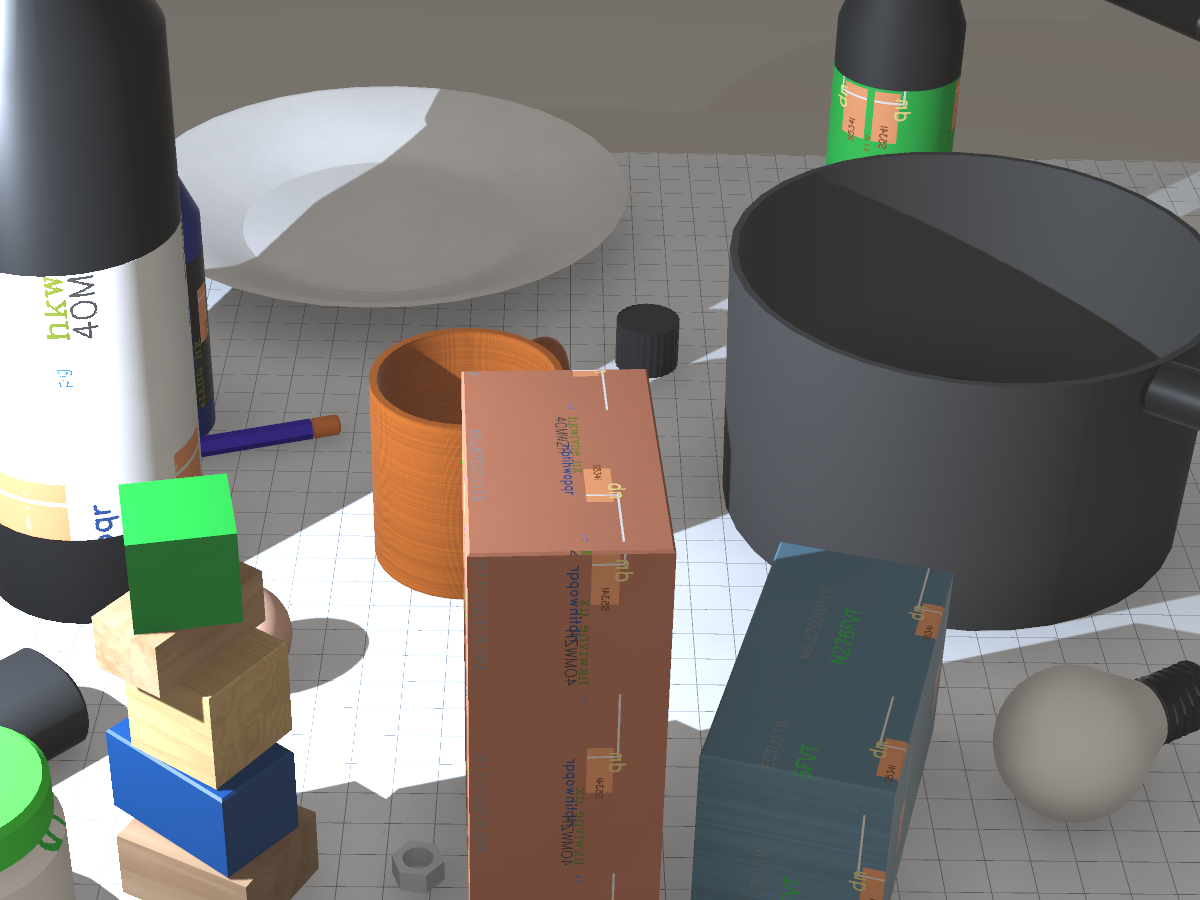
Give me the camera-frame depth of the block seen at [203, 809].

0.761 m from the camera.

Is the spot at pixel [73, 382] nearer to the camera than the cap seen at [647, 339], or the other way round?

It looks like the spot at pixel [73, 382] is nearer.

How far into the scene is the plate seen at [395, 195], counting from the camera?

It's roughly 1.234 m from the lens.

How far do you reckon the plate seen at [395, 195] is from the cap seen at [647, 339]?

Roughly 0.217 m.

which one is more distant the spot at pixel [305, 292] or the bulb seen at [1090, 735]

The spot at pixel [305, 292], by depth.

